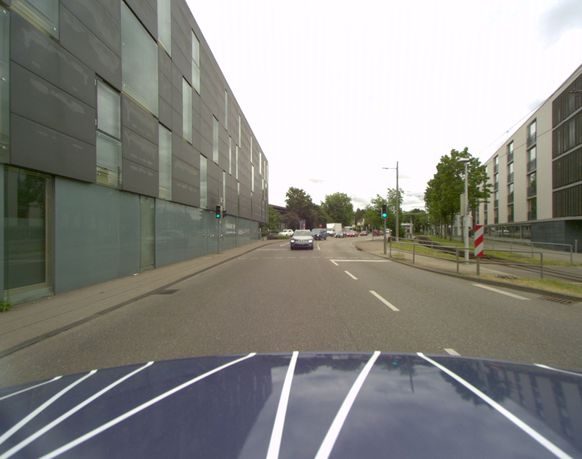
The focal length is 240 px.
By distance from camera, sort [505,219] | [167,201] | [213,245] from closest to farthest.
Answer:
[167,201] → [213,245] → [505,219]

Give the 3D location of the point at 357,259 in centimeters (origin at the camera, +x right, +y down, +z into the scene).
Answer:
(338, 151, 1223)

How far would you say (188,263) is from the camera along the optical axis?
1248cm

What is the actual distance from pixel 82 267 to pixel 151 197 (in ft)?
11.7

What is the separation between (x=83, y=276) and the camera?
6.82 meters

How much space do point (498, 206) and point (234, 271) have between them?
43.5m

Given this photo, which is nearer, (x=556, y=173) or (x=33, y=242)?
(x=33, y=242)

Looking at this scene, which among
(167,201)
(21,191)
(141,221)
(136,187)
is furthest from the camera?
(167,201)

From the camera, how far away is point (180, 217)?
475 inches

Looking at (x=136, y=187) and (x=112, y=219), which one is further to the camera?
(x=136, y=187)

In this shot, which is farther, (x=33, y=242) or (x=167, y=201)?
(x=167, y=201)

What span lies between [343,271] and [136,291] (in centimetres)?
652

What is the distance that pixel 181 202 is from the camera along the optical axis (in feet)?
39.2

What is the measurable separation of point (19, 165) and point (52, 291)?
9.78 feet

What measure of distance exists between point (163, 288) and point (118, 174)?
4.06m

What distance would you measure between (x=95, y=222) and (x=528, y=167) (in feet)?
123

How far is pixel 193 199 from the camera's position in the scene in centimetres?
1313

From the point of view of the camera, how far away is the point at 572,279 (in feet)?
26.2

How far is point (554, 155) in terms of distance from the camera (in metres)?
21.0

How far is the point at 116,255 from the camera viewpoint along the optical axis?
8000mm

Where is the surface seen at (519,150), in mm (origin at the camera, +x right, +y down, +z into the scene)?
(27188, -9362, 28182)

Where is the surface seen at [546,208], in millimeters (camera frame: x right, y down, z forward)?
(23939, -1905, 22124)

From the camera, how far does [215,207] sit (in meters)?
16.2
